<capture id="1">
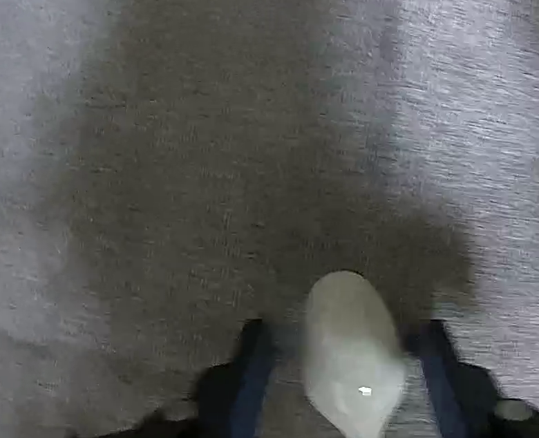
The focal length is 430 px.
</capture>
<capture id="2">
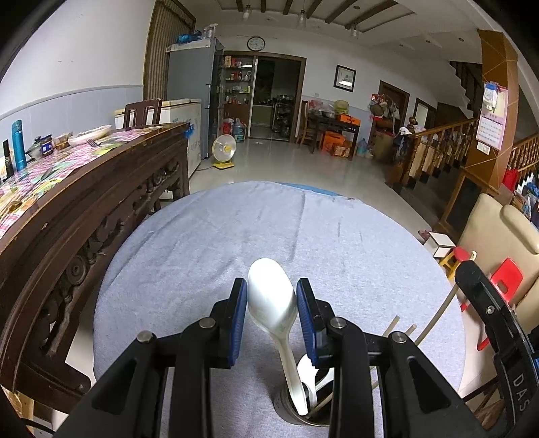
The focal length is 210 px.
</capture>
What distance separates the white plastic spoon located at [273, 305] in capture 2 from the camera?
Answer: 0.116 m
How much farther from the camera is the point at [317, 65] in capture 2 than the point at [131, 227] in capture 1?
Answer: 3.080 m
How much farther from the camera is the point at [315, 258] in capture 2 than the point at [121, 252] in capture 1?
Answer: 0.332 m
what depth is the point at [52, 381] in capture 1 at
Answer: 0.134 m
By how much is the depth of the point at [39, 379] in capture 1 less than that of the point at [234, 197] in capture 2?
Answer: 0.510 m
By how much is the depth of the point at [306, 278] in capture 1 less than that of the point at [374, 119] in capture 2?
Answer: 3.704 m
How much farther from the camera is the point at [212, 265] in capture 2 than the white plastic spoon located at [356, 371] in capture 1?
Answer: 0.305 m
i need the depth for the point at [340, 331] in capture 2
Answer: 0.073 m
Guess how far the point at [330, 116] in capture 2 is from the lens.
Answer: 3.355 m
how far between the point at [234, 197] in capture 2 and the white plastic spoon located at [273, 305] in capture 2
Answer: 0.559 m
